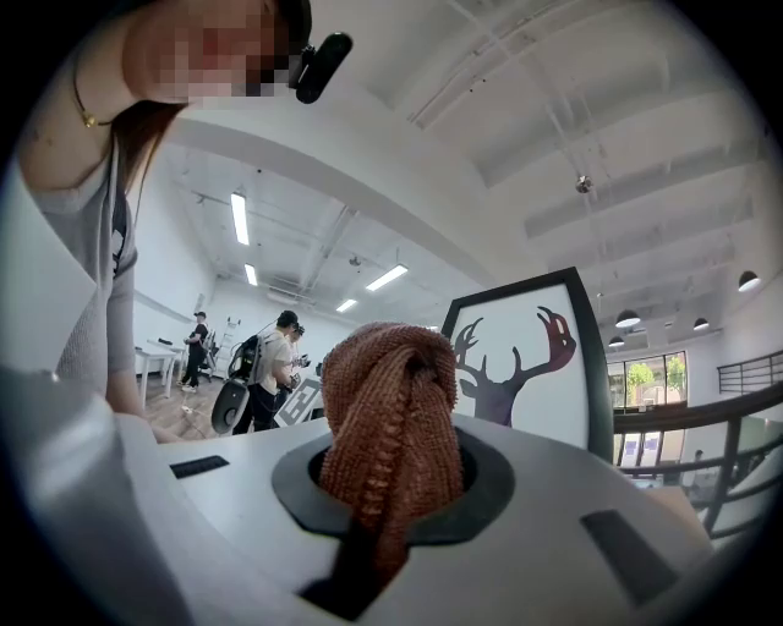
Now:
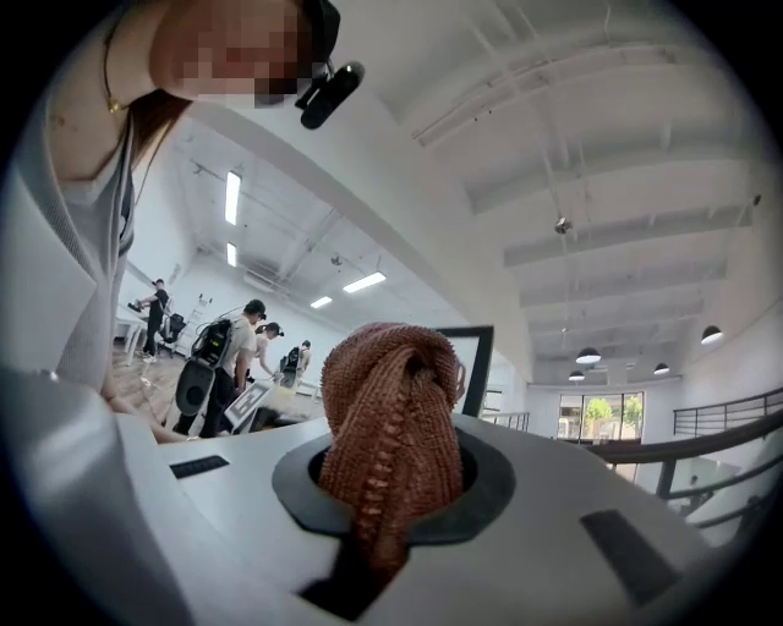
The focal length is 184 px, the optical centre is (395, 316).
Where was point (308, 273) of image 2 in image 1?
[329, 279]
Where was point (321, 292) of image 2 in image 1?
[344, 296]
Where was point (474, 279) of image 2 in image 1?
[501, 255]
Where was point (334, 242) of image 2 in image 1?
[349, 243]
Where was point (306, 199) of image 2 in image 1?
[314, 206]
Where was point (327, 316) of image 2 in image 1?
[354, 318]
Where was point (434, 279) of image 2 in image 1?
[462, 260]
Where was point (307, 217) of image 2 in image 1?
[318, 223]
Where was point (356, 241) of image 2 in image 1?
[371, 238]
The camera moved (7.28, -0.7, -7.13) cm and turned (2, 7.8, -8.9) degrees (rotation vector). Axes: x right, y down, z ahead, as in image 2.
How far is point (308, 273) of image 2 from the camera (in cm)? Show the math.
Same point in image 1: (329, 279)
Lens distortion: small
With the camera's turn undone = (329, 279) rotated by (-2, -7.8, 8.9) degrees = (306, 271)
Shift in x = 306 - 308 = -2 px, too small to triangulate
Estimated depth: about 536.9 cm
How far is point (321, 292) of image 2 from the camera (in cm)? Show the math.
Same point in image 1: (344, 296)
Lens distortion: small
With the camera's turn undone = (344, 296) rotated by (-2, -7.8, 8.9) degrees = (320, 292)
Shift in x = 320 - 321 = -1 px, too small to triangulate
Estimated depth: about 646.9 cm
